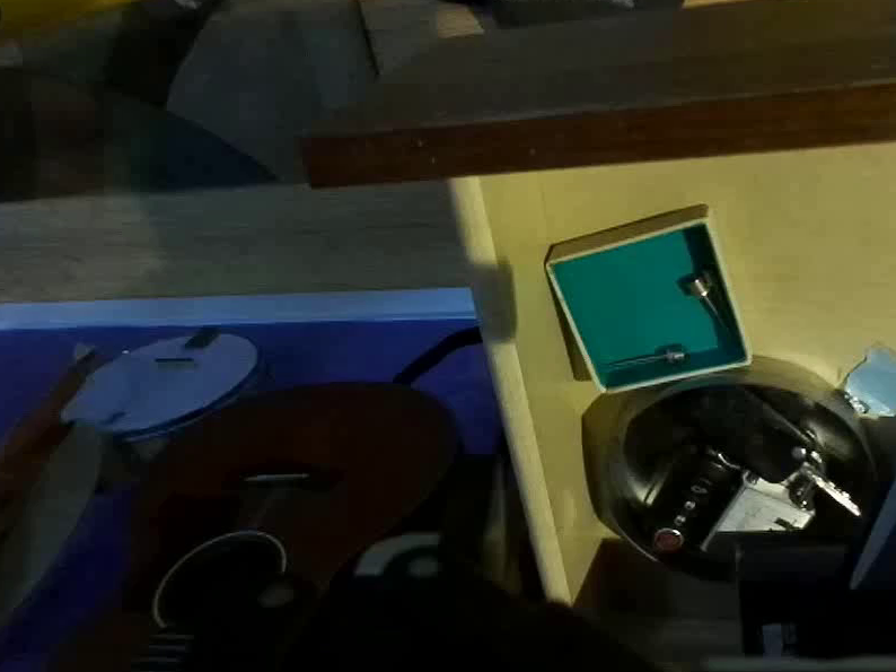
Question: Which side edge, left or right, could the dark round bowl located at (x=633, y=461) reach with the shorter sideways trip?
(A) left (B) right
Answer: B

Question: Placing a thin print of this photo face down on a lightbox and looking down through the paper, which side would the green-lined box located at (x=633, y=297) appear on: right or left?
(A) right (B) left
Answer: B

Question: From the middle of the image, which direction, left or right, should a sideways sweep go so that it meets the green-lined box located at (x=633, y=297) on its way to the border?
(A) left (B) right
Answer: B

